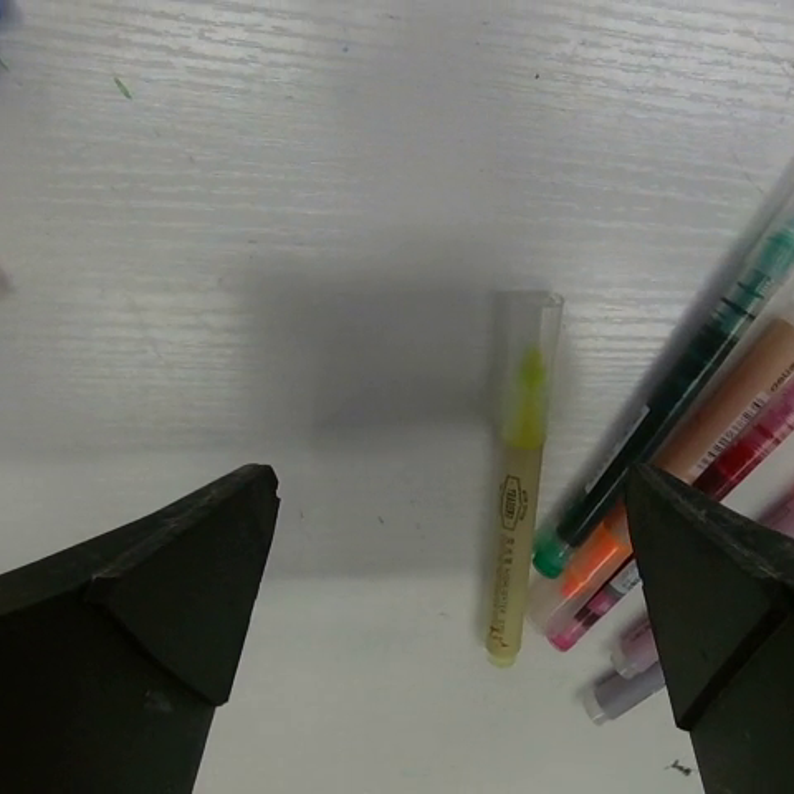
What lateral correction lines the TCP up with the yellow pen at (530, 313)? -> Roughly 2.0 centimeters to the right.
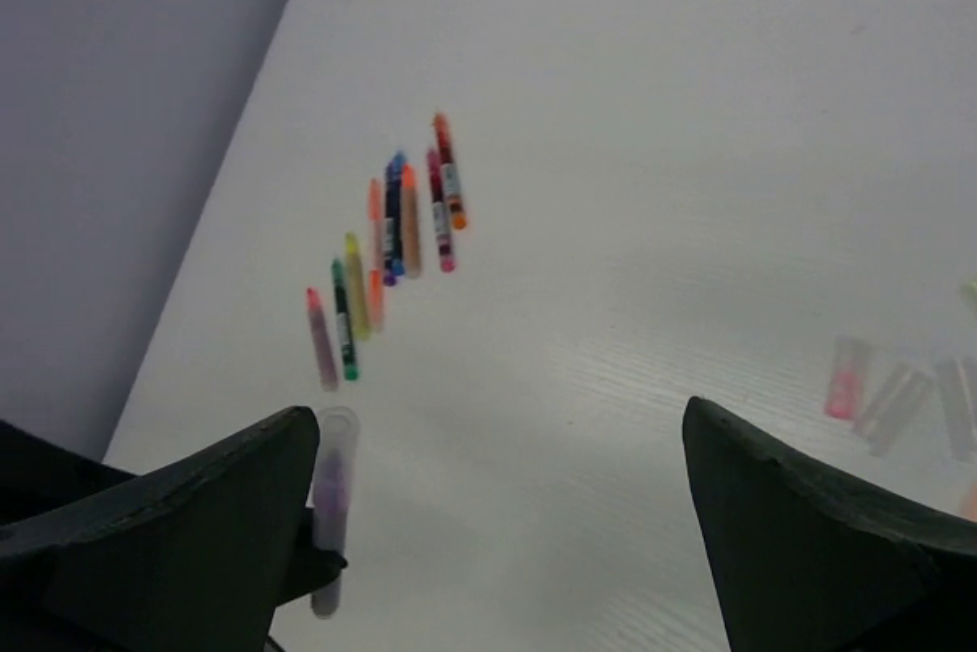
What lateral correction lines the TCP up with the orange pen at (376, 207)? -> Roughly 11.7 centimeters to the left.
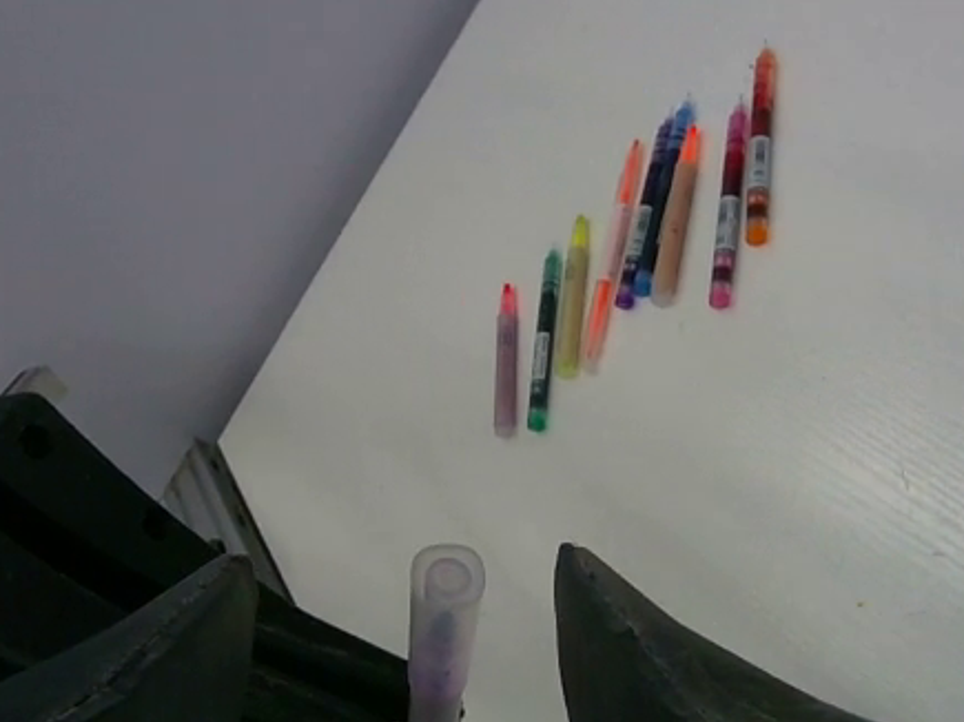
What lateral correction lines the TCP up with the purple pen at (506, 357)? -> Roughly 5.0 centimeters to the right.
